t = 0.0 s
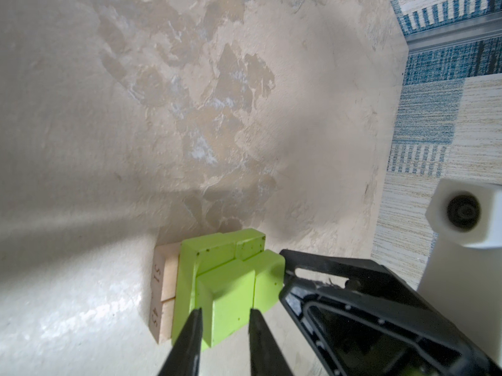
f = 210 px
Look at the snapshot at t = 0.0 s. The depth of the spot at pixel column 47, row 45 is 0.071 meters.
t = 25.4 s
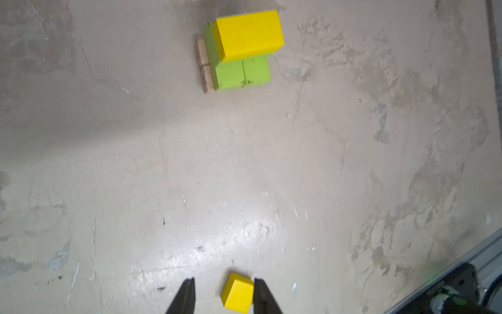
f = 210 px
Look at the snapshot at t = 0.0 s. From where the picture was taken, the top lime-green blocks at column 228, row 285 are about 0.108 meters away.
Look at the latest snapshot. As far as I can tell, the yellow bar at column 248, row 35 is 0.183 meters from the camera.
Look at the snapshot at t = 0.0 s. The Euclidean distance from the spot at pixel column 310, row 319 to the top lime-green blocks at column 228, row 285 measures 0.050 meters.
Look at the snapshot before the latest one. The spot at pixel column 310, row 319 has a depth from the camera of 0.121 meters.
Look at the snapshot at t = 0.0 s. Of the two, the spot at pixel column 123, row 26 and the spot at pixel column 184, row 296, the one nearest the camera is the spot at pixel column 123, row 26.
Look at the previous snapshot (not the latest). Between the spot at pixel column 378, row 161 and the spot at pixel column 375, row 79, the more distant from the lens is the spot at pixel column 378, row 161.
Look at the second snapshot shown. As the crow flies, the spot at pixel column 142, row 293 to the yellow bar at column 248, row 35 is 0.258 meters.
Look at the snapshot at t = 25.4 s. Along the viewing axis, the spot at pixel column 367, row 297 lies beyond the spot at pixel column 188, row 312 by 0.276 meters.
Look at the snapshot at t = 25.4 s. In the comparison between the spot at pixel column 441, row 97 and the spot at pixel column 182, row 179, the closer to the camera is the spot at pixel column 182, row 179.
